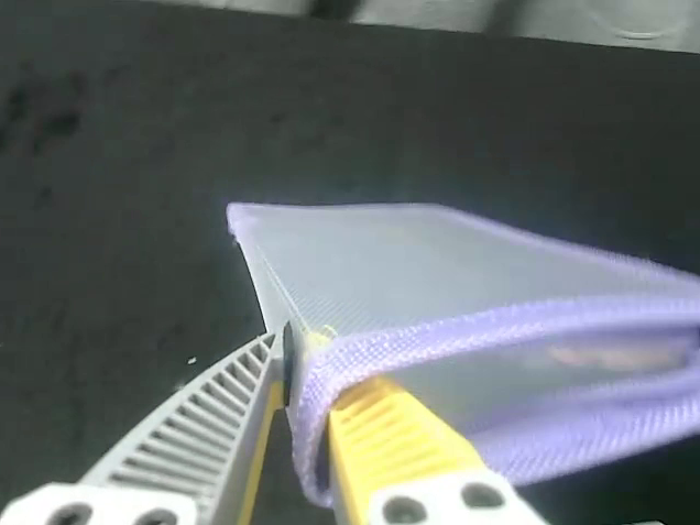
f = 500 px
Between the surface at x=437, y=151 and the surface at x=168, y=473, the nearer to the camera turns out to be the surface at x=168, y=473.
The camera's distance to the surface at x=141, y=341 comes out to 322mm.
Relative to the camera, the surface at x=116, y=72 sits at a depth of 410mm.
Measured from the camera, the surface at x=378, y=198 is 340mm away.
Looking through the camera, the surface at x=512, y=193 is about 330mm away.
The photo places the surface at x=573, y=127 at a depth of 341mm.
